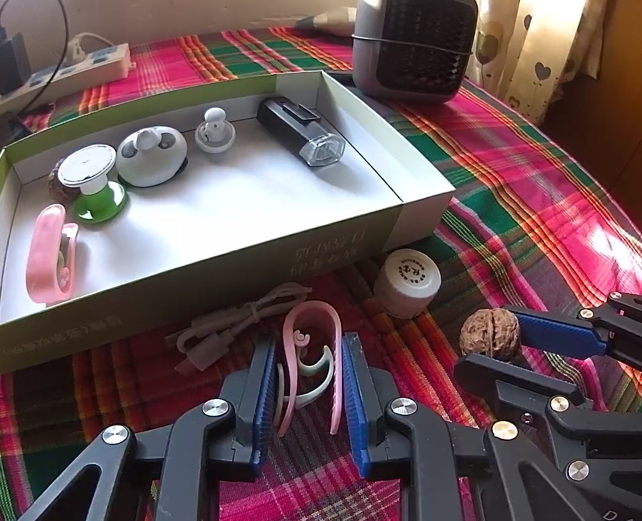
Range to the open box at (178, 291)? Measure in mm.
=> 113 millimeters.
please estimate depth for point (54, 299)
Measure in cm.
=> 11.1 centimeters.
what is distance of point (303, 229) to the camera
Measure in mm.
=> 121 millimeters.
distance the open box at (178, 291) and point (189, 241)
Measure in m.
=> 0.049 meters.
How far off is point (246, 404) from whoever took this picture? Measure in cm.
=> 7.9 centimeters.
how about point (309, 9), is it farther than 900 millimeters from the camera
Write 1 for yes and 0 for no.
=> 0
